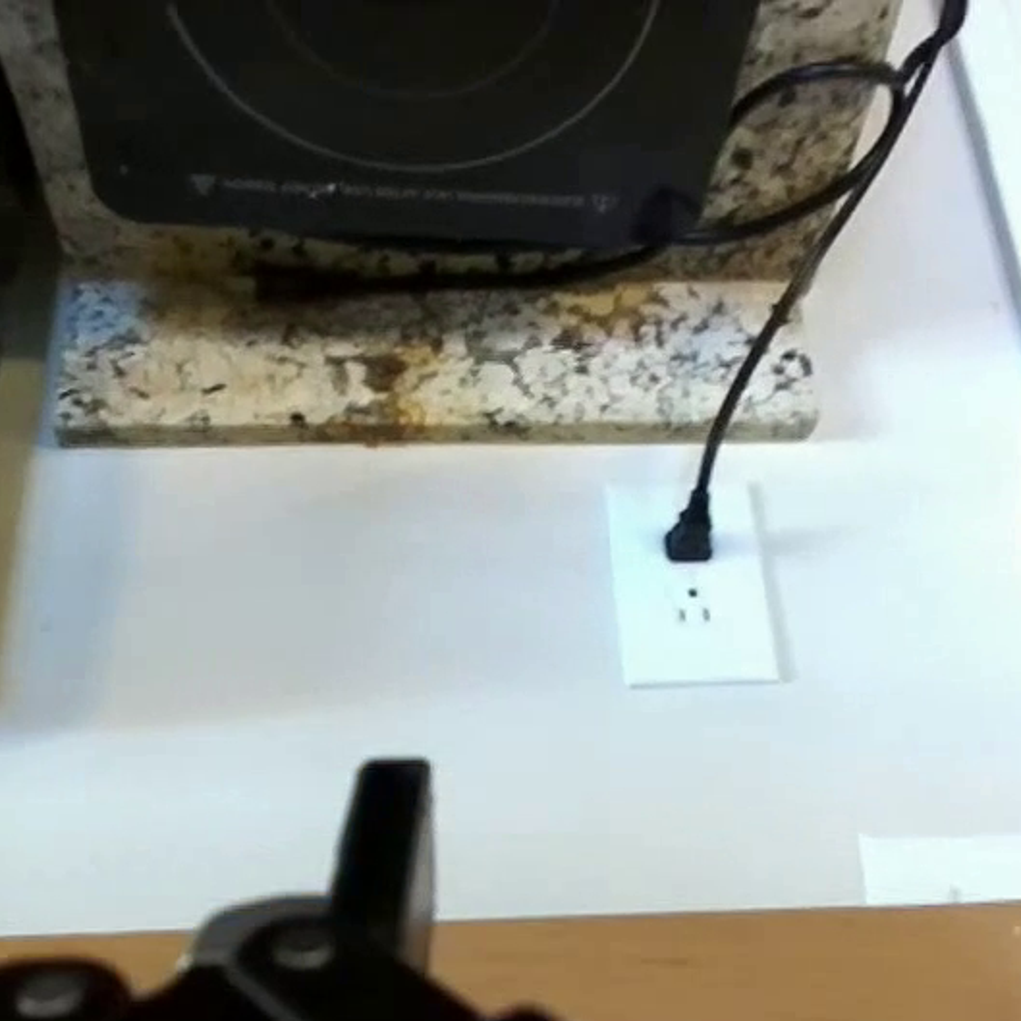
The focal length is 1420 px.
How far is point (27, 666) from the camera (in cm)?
69.9
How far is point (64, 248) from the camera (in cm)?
77.5
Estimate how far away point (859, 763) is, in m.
0.70
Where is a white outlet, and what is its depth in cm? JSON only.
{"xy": [695, 639], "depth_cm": 72.6}
